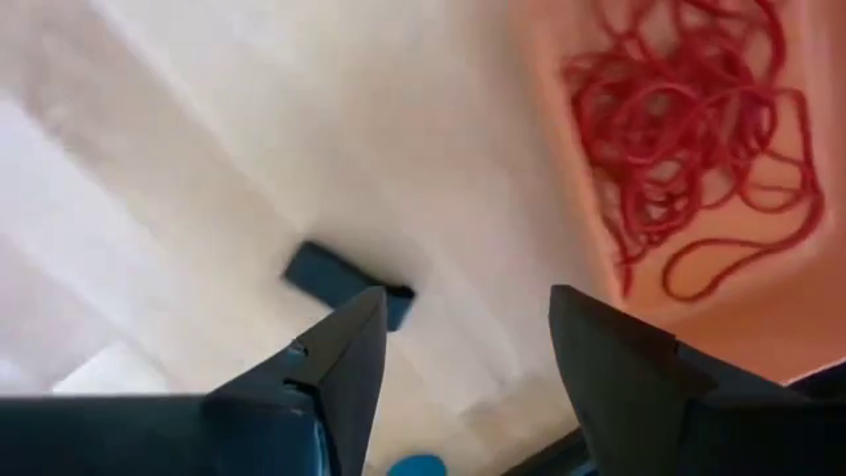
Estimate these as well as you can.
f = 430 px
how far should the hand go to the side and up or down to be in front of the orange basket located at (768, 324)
14.1 cm to the right, 4.6 cm down
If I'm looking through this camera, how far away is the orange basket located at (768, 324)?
around 18.6 cm
